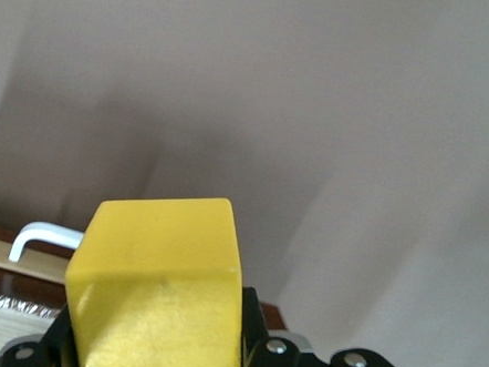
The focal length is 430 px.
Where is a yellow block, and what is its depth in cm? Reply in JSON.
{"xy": [153, 273], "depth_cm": 11.4}
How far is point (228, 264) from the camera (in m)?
0.12
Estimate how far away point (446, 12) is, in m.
0.42
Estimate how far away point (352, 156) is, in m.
0.47
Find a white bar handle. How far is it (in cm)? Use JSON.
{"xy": [48, 233], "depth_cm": 30.9}
